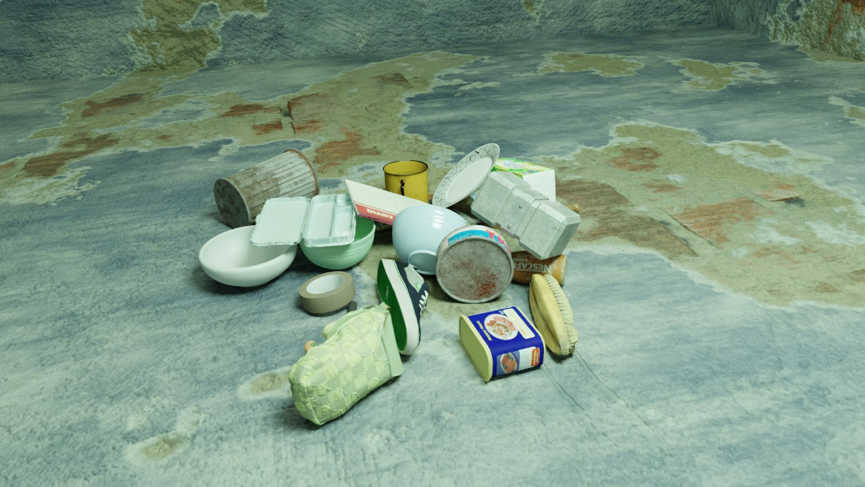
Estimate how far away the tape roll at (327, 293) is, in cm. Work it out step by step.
Edge pixels: (298, 293), (355, 293)
True span ≈ 9.8 cm
Apparent span = 355 - 298 = 57 px
Focal length ≈ 620 px
Distance = focal length × true span / apparent span = 620 × 9.8 / 57 = 106.6 cm
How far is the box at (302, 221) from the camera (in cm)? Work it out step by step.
Edge pixels: (255, 221), (356, 220)
True span ≈ 18.9 cm
Apparent span = √((356 - 255)² + (221 - 220)²) = 101 px
Distance = focal length × true span / apparent span = 620 × 18.9 / 101 = 116.0 cm
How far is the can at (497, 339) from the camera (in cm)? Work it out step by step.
Edge pixels: (465, 351), (537, 331)
True span ≈ 11.2 cm
Apparent span = √((537 - 465)² + (351 - 331)²) = 75 px
Distance = focal length × true span / apparent span = 620 × 11.2 / 75 = 92.6 cm
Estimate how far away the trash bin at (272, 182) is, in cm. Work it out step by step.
Edge pixels: (218, 208), (314, 168)
True span ≈ 23.2 cm
Apparent span = √((314 - 218)² + (208 - 168)²) = 104 px
Distance = focal length × true span / apparent span = 620 × 23.2 / 104 = 138.3 cm
